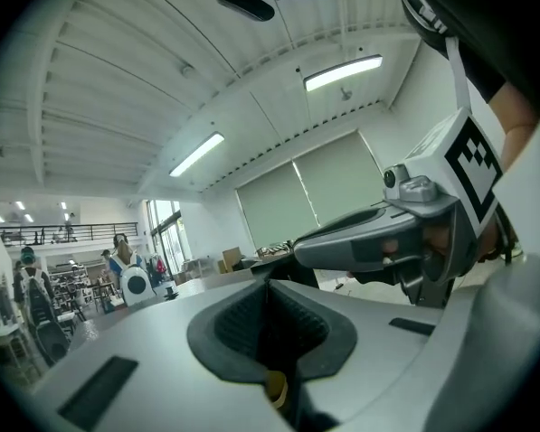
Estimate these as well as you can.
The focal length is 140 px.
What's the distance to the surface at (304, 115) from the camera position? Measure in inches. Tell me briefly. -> From where the picture was taken, the surface at (304, 115) is about 94.9 inches away.
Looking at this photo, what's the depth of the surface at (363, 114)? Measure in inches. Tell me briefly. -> From where the picture was taken, the surface at (363, 114) is about 102.5 inches away.
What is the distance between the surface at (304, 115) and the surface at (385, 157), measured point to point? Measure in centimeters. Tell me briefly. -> Going straight from the surface at (304, 115) to the surface at (385, 157) covers 225.1 centimeters.
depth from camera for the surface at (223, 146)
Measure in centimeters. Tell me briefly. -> The surface at (223, 146) lies at roughly 253.8 centimeters from the camera.
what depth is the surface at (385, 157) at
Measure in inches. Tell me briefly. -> The distance between the lens and the surface at (385, 157) is 103.9 inches.
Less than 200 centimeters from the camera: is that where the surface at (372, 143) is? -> no
